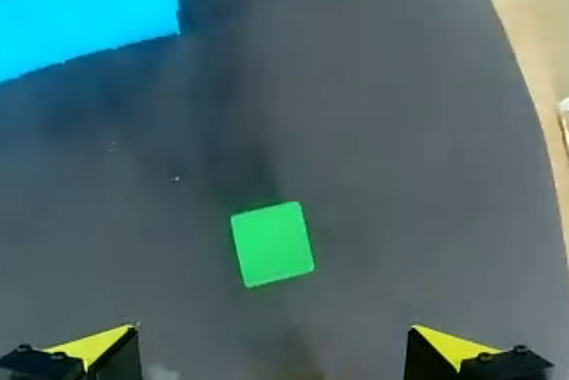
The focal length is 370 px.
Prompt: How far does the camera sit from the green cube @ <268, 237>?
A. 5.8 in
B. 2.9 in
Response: A

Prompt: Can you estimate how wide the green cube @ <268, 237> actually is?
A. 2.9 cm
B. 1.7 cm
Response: A

